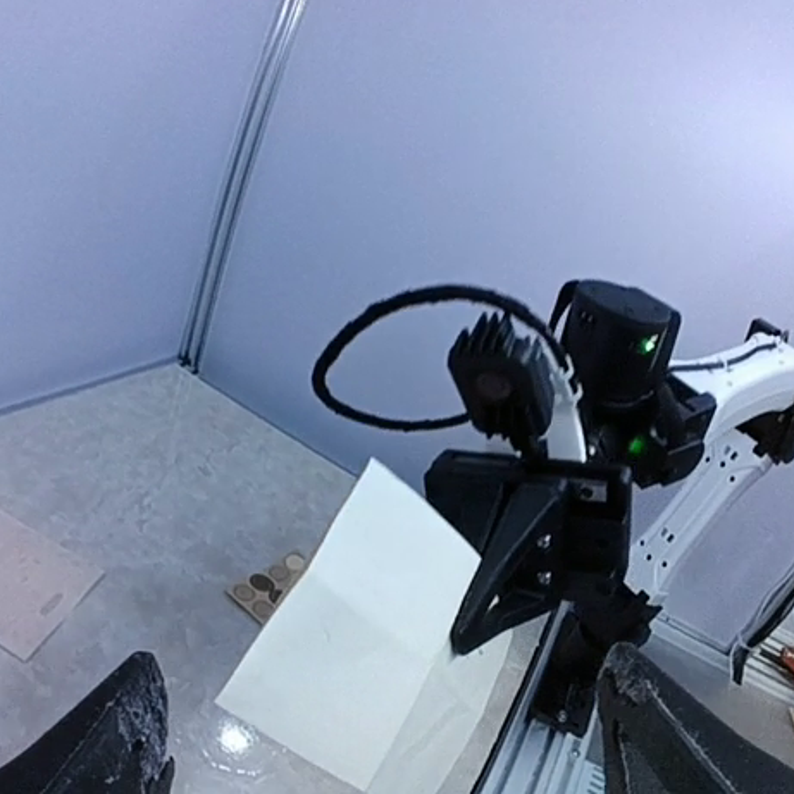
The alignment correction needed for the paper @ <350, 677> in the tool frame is 9 mm to the left and 83 mm down.
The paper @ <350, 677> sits 104 mm from the gripper's fingertips.
